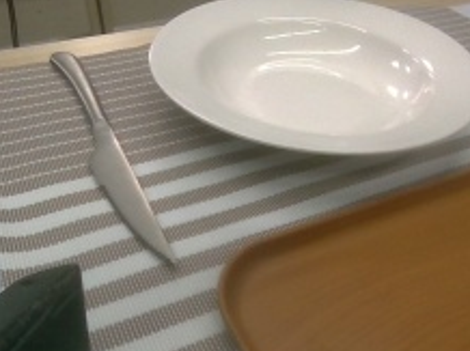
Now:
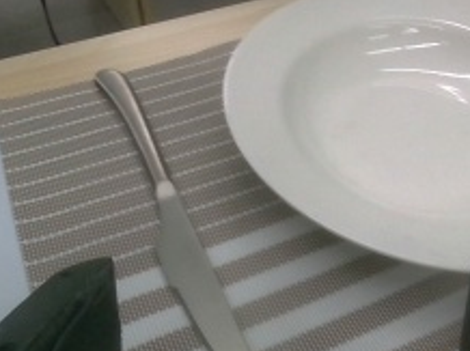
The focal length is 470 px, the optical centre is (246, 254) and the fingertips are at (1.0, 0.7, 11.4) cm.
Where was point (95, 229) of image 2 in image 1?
[41, 152]
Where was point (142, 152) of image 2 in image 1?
[84, 105]
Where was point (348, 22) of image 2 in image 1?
[248, 16]
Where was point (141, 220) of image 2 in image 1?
[79, 148]
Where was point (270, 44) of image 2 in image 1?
[188, 28]
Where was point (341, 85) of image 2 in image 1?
[245, 60]
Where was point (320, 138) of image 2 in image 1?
[229, 92]
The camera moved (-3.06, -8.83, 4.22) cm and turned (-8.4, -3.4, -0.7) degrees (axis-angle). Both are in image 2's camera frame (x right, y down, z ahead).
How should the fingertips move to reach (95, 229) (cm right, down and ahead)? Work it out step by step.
In image 1: (41, 152)
Lens distortion: small
Corrected for the turn = (41, 152) rotated by (8.4, 3.4, 0.7) degrees = (67, 78)
Disparity in y = 78 - 229 = -151 px
Pixels from centre = 78 - 254 = -176 px
Depth = (focal length * move down - pixels from centre * move ahead) / disparity = (470 * (-8.83) - (-176) * 4.22) / (-151) = (-4150.1 - (-742.72)) / (-151) = -3407.38 / (-151) = 22.6 cm
Right of the camera = (x - centre x) * depth / focal length = (95 - 246) * 22.6 / 470 = -7.3 cm
Down from the camera = (y - centre y) * depth / focal length = (229 - 254) * 22.6 / 470 = -1.2 cm
Offset = (right, down, depth) - fingertips = (-7.3, -1.2, 22.6) - (1.0, 0.7, 11.4) = (-8.3, -1.9, 11.2) cm
Between the fingers? no
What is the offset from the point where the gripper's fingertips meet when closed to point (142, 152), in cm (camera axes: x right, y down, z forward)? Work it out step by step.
In image 1: (84, 105)
Lens distortion: small
Corrected for the turn = (84, 105) rotated by (8.4, 3.4, 0.7) degrees = (108, 27)
Disparity in y = 27 - 152 = -125 px
Pixels from centre = 27 - 254 = -227 px
Depth = (focal length * move down - pixels from centre * move ahead) / disparity = (470 * (-8.83) - (-227) * 4.22) / (-125) = (-4150.1 - (-957.94)) / (-125) = -3192.16 / (-125) = 25.5 cm
Right of the camera = (x - centre x) * depth / focal length = (142 - 246) * 25.5 / 470 = -5.6 cm
Down from the camera = (y - centre y) * depth / focal length = (152 - 254) * 25.5 / 470 = -5.5 cm
Offset = (right, down, depth) - fingertips = (-5.6, -5.5, 25.5) - (1.0, 0.7, 11.4) = (-6.6, -6.2, 14.1) cm
Between the fingers? no
